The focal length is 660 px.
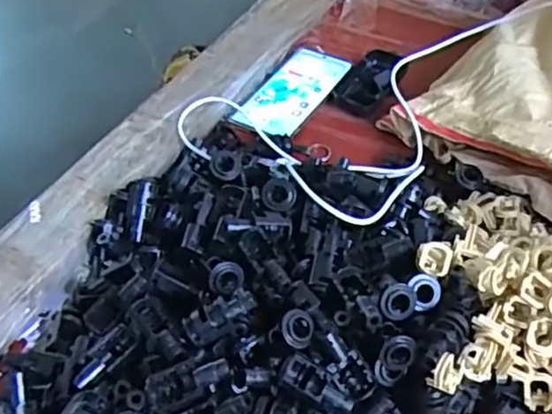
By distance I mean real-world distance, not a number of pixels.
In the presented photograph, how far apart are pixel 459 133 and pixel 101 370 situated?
1.257ft

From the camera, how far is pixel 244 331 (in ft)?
1.545

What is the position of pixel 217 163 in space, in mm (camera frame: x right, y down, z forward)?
(-49, -37, 590)

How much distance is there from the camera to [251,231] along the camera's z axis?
0.516m

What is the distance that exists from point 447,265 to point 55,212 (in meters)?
0.338

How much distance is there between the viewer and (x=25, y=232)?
0.575 metres

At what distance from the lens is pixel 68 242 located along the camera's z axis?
57.6 centimetres

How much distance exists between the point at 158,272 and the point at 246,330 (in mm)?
91

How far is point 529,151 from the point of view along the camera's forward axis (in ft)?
1.800

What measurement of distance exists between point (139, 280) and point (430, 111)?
1.101 ft

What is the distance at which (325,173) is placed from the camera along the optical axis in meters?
0.565

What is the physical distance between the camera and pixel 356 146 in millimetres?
706

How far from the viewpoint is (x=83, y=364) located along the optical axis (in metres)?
0.477

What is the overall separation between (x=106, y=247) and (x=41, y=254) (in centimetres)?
5.6

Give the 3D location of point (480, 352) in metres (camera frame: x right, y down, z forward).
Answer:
(0.146, 0.104, 0.453)

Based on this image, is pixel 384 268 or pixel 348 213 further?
pixel 348 213

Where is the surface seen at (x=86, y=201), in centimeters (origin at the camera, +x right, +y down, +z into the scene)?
(-16.4, -0.4, 60.3)

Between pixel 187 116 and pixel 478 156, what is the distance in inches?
11.61

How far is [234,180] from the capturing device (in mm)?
581
